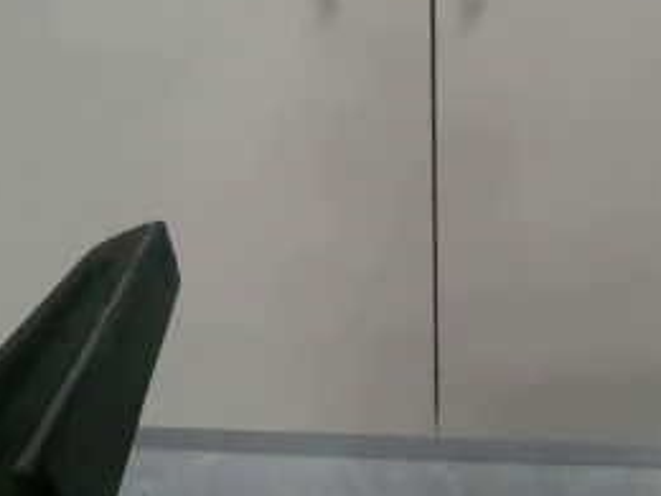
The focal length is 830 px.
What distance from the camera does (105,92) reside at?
20.25 inches

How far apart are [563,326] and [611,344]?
4.2 cm

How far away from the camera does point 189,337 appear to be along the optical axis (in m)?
0.655

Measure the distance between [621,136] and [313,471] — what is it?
474mm

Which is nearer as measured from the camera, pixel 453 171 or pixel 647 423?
pixel 453 171

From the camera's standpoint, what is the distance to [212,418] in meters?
0.722

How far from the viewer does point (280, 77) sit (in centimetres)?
48.8

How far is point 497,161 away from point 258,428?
34.3 cm

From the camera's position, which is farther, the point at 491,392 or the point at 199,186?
the point at 491,392

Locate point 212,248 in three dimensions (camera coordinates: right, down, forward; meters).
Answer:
(-0.081, 0.001, 0.589)

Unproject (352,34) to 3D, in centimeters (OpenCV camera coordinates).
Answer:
(1.3, -11.7, 46.4)

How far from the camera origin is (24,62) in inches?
20.08

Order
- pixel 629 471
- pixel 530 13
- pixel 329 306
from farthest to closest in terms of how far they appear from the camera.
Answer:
pixel 629 471, pixel 329 306, pixel 530 13

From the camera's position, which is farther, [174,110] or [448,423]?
[448,423]

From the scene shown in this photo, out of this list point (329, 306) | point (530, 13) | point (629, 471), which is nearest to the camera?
point (530, 13)

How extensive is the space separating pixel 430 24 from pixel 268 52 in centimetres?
9.4

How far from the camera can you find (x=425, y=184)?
525 millimetres

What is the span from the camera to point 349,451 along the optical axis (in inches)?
32.03

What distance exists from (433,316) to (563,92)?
205 mm

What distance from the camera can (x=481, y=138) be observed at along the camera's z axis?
49.5 cm

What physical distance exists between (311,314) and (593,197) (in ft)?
0.737

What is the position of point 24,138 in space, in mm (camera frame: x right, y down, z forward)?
(-191, -68, 547)

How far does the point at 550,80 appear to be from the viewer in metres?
0.462
